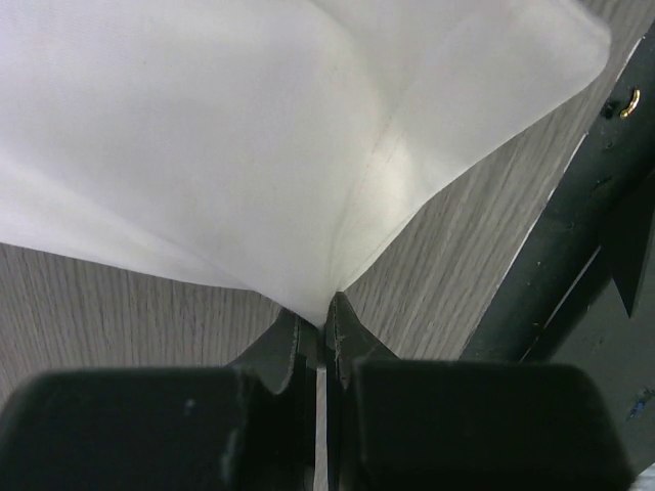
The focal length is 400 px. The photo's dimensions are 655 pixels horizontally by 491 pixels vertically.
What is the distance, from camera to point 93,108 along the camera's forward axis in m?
0.11

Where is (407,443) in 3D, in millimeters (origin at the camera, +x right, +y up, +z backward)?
(6, -15, -31)

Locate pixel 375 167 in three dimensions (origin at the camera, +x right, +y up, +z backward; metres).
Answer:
(0.015, 0.026, -0.128)

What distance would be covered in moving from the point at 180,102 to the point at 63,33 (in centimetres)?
3.2

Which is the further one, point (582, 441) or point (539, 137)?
point (539, 137)

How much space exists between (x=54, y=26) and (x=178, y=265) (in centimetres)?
7.7

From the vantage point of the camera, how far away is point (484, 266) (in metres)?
0.15

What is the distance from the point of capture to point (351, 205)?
5.27 inches

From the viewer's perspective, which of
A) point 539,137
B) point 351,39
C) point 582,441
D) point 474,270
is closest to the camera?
point 582,441

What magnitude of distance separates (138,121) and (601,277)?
0.596 ft

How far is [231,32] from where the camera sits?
0.333ft

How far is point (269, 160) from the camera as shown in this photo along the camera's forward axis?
4.81 inches

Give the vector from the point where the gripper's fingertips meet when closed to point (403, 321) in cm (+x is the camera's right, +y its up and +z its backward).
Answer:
(3.5, -1.3, -2.0)

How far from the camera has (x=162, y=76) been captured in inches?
4.25

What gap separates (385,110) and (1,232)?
13.0 centimetres

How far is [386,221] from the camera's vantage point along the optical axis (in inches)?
5.46

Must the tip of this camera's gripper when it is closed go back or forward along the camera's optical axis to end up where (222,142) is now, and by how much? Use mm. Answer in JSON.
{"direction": "back", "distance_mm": 30}

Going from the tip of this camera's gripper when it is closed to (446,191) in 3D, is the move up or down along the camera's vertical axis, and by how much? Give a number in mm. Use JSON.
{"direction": "up", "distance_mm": 37}

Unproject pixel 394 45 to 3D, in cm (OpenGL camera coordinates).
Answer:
(1.8, 5.4, -10.7)

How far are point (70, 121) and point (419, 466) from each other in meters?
0.13

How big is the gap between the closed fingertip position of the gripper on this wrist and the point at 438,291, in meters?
0.05

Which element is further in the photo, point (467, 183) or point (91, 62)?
point (467, 183)

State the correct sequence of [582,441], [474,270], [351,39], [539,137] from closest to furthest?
[582,441]
[351,39]
[539,137]
[474,270]

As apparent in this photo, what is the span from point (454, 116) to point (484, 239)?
0.05 m

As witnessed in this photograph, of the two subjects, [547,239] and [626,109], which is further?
[547,239]

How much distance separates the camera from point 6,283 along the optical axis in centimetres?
15.3

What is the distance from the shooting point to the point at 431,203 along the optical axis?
0.14 meters
